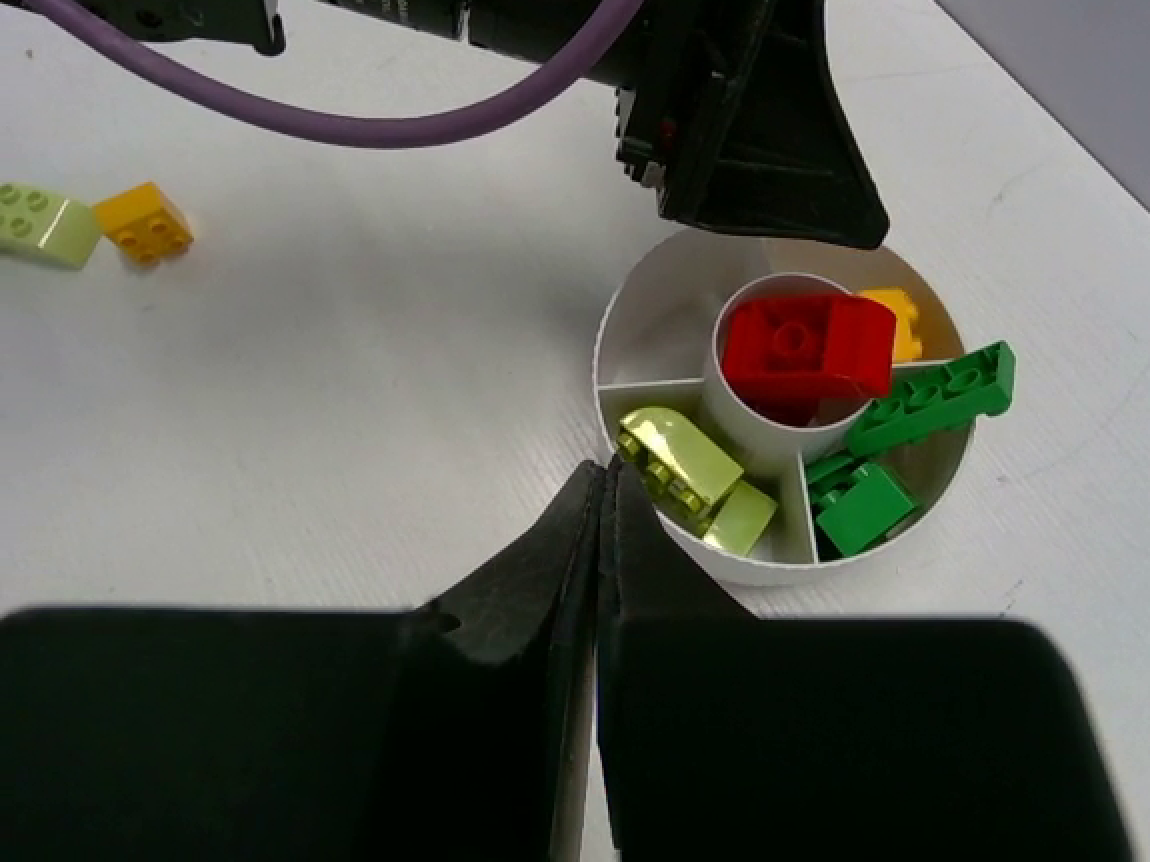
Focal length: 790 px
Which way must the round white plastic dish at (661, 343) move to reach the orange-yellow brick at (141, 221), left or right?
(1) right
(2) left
2

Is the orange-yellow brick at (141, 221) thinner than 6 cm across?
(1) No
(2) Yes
2

